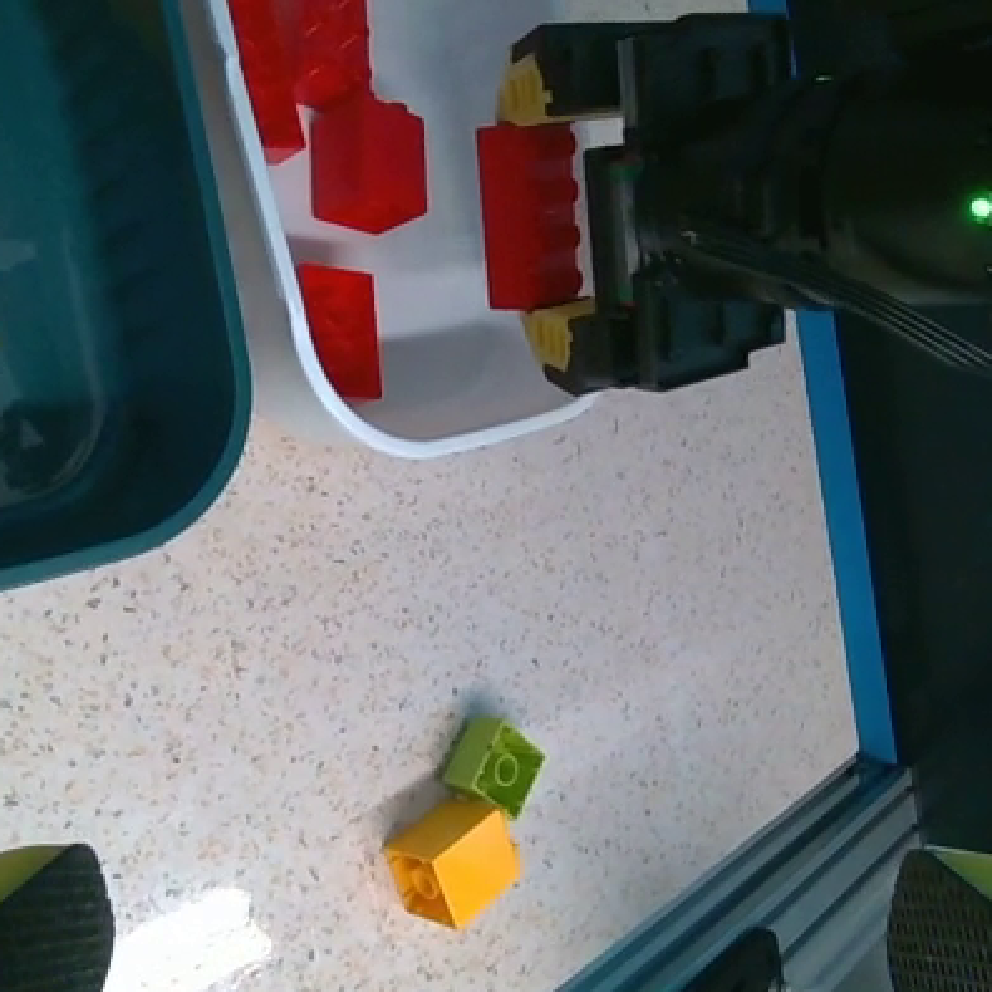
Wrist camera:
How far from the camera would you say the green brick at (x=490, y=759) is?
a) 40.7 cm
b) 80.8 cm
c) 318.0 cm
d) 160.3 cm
a

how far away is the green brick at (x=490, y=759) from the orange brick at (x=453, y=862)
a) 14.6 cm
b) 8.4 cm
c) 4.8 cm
c

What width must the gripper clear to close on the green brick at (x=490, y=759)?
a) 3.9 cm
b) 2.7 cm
a

